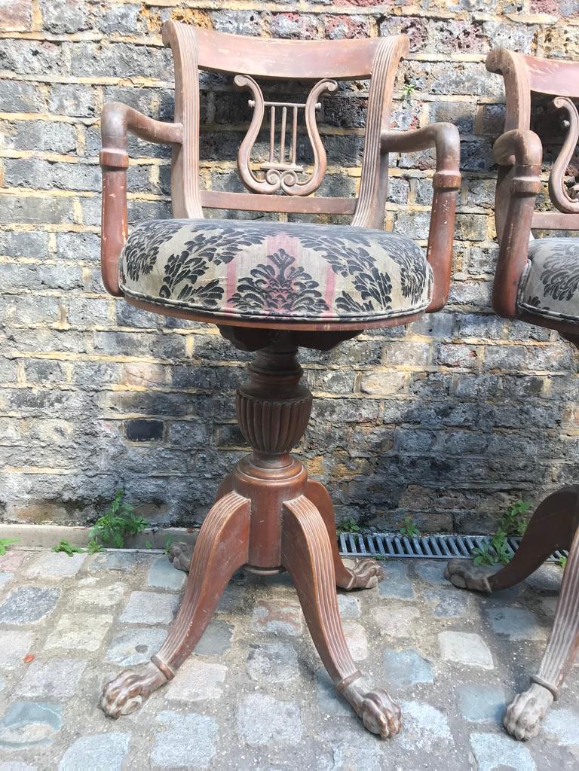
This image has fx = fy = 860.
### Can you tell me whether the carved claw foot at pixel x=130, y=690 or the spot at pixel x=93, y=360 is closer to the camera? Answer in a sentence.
It looks like the carved claw foot at pixel x=130, y=690 is nearer.

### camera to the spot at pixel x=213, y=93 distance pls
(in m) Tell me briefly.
About 1.68 meters from the camera.

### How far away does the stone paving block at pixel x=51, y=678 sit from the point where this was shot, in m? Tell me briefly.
1.42 meters from the camera.

